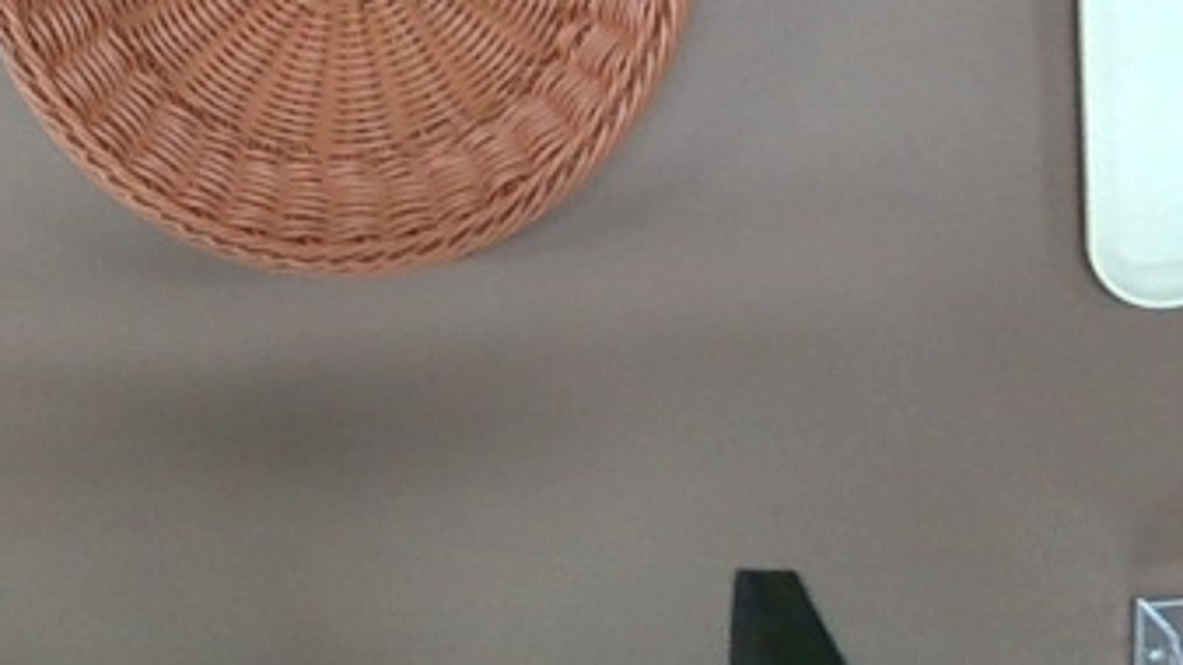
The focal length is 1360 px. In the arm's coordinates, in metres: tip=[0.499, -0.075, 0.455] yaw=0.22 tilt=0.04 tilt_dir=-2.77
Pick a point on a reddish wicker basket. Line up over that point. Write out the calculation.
Reddish wicker basket: at (299, 110)
Going straight down, the gripper lands at: (449, 102)
Error right in the picture: about -0.066 m
Error up in the picture: about -0.003 m
Picture right, in the arm's axes = (cos(yaw), sin(yaw)) = (cos(0.22), sin(0.22)) = (0.976, 0.218)
Picture up, in the arm's axes = (-sin(yaw), cos(yaw)) = (-0.218, 0.976)
Move = error right * picture right + error up * picture up = -0.066 * (0.976, 0.218) + (-0.003) * (-0.218, 0.976) = (-0.064, -0.017) m
New position = tip + move = (0.499, -0.075) + (-0.064, -0.017) = (0.435, -0.092) m
Length of the move = sqrt((-0.064)^2 + (-0.017)^2) = 0.066 m
Lined up before moving (within 0.02 m)? 0.066 >= 0.02, so no
